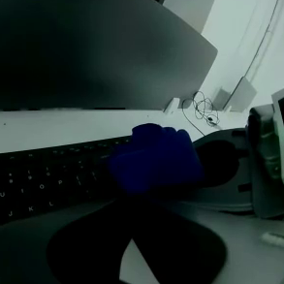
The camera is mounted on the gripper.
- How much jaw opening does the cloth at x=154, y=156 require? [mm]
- About 79 mm.
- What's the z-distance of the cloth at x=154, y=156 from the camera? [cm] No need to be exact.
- Roughly 12 cm.
